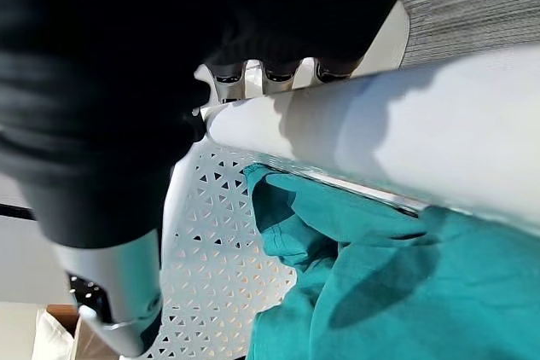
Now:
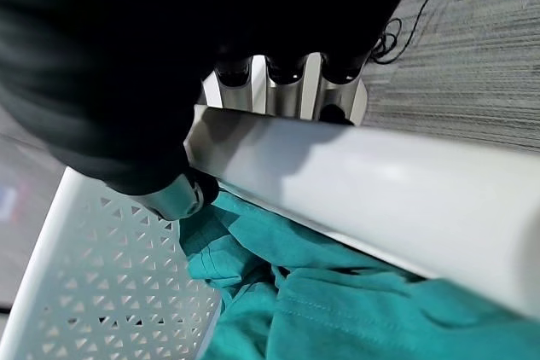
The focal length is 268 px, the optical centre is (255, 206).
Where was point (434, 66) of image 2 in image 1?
out of view
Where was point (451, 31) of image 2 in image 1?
out of view
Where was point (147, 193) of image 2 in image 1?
on the gripper
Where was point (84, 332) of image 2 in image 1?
hidden
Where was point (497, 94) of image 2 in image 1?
out of view
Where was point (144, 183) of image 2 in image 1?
on the gripper
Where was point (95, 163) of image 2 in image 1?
on the gripper
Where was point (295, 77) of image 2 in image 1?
on the gripper
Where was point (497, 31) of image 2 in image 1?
out of view
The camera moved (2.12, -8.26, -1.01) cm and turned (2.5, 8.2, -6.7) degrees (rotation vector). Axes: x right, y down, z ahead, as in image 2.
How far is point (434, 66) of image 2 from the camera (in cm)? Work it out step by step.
Same point in image 1: out of view, so can't triangulate
Depth ~ 60.1 cm
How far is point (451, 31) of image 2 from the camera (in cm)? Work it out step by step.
Same point in image 1: out of view, so can't triangulate
Depth ~ 59.0 cm
